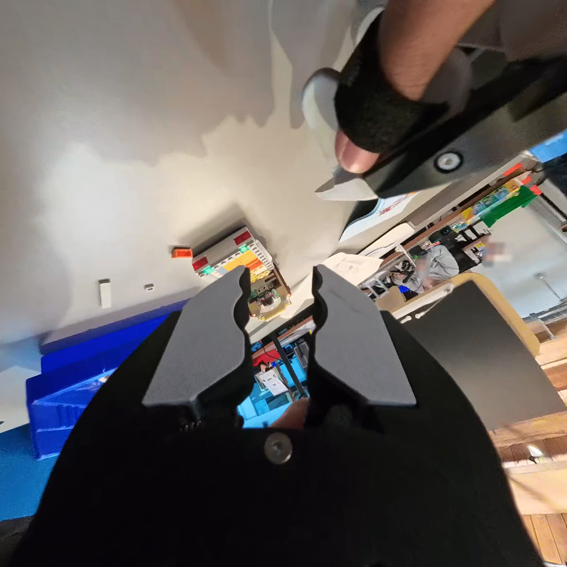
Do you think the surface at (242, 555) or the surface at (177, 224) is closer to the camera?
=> the surface at (242, 555)
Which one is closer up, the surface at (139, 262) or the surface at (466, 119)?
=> the surface at (466, 119)
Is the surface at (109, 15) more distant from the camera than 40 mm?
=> yes
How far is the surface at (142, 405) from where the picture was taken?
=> approx. 62 mm
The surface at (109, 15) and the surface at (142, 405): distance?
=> approx. 134 mm
